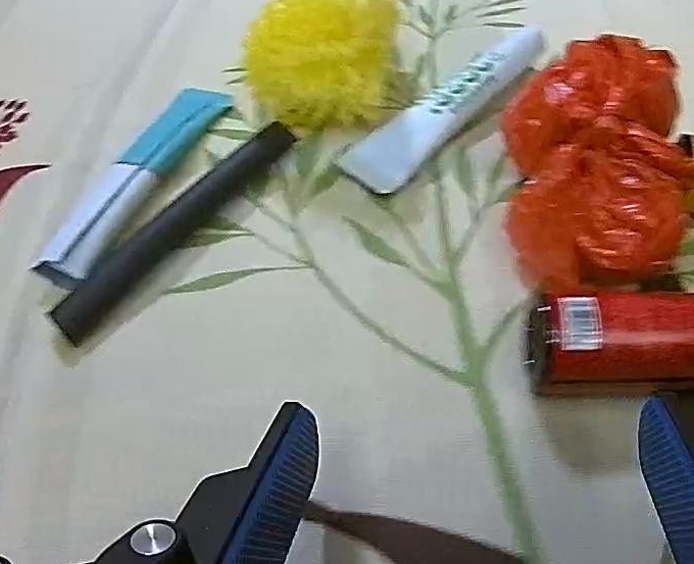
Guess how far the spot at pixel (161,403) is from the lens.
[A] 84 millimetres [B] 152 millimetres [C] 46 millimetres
[B]

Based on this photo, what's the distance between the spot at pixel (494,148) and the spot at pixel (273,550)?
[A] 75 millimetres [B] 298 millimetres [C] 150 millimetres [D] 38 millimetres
[C]

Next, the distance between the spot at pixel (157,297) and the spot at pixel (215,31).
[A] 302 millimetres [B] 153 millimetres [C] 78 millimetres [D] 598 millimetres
[B]

